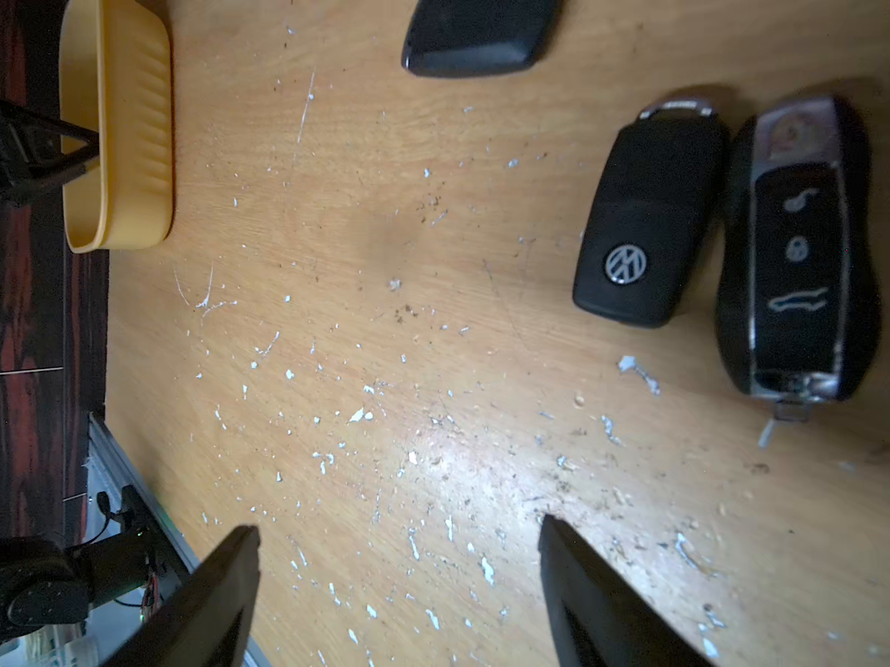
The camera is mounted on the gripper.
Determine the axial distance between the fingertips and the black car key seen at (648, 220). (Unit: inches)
2.4
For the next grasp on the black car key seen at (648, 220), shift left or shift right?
right
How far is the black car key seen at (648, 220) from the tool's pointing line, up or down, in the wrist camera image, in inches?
up 2.5
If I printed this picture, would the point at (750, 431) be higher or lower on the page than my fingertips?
higher
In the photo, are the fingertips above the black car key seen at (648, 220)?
no
